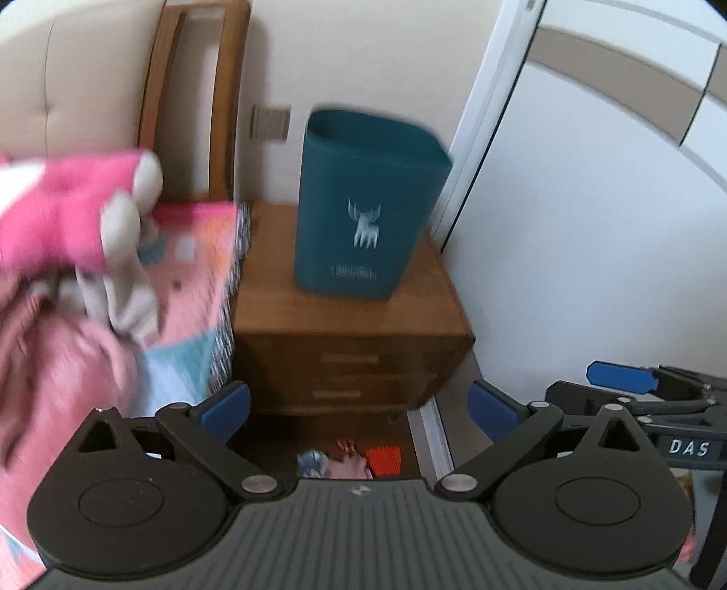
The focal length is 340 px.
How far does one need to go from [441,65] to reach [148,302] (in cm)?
75.7

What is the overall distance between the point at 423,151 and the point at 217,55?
428 mm

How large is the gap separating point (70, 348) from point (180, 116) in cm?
50.4

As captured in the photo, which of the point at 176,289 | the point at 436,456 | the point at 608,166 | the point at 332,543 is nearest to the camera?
the point at 332,543

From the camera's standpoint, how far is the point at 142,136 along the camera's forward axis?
51.9 centimetres

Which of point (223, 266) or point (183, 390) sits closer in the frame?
point (183, 390)

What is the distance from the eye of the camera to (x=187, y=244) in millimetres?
615

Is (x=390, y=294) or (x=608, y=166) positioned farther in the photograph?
(x=390, y=294)

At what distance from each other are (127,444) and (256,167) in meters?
0.785

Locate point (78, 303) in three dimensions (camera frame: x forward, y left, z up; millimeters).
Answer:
(387, 425, -1)

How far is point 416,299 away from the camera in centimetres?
66.9

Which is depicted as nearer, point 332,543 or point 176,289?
point 332,543

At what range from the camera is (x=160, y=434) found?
7.9 cm

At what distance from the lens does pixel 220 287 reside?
0.577 meters

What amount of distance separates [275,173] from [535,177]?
582 millimetres

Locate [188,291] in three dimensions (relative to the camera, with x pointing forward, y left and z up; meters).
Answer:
(0.544, 0.296, 0.021)

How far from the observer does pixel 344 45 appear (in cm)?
55.0

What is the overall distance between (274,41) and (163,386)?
2.196ft

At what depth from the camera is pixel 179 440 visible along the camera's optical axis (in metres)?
0.071

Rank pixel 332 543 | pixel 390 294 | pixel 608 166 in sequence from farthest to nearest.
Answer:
pixel 390 294, pixel 608 166, pixel 332 543

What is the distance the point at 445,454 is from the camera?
2.769ft

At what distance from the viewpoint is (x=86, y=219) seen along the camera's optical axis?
1.093ft

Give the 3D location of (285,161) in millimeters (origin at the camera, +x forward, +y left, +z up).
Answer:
(740, 168, 334)
